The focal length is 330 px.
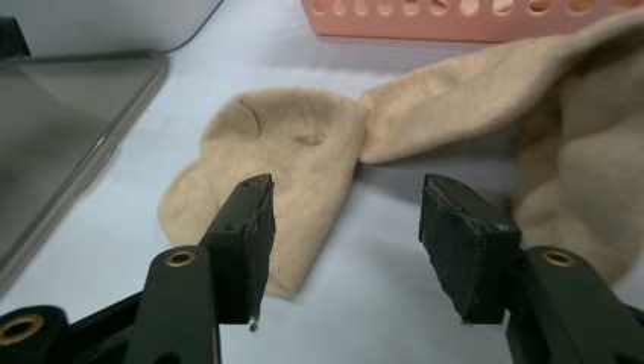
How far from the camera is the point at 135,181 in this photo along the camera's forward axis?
7.95 inches

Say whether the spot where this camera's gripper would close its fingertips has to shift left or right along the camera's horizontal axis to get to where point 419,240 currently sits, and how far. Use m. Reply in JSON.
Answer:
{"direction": "right", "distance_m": 0.028}

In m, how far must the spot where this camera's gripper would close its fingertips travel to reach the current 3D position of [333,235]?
0.03

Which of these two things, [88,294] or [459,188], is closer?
[459,188]

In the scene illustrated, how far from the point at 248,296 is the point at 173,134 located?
0.578ft

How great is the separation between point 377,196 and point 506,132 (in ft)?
0.20

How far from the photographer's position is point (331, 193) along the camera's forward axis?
0.14 metres

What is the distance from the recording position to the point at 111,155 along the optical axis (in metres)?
0.23

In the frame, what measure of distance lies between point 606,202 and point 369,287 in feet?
0.25

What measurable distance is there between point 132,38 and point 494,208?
31.1 centimetres

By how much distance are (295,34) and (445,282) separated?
0.21m

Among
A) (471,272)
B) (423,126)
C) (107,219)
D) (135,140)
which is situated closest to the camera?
(471,272)

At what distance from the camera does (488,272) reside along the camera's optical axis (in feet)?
0.23

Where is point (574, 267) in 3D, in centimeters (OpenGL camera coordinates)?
(4.8, -1.6, -6.2)

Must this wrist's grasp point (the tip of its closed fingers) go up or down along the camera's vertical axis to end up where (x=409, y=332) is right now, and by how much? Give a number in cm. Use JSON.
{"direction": "down", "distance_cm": 4.5}

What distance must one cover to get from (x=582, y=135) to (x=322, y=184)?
9.0 cm

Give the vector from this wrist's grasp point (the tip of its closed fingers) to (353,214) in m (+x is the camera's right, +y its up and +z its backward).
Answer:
(0.005, -0.008, -0.031)

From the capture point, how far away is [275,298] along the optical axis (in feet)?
0.44

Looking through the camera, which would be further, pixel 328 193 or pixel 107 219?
pixel 107 219

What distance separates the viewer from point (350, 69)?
19.9 cm

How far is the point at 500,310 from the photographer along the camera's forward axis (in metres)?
0.07

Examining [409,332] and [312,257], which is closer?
[409,332]

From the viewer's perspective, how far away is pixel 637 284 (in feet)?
0.33

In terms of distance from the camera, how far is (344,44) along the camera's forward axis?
0.705 ft

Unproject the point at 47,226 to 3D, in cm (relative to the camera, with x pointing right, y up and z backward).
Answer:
(-16.7, -2.8, -20.1)

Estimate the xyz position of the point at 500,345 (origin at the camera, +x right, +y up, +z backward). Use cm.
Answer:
(5.6, -5.1, -10.2)

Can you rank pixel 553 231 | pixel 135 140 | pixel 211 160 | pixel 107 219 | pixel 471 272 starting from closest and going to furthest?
pixel 471 272, pixel 553 231, pixel 211 160, pixel 107 219, pixel 135 140
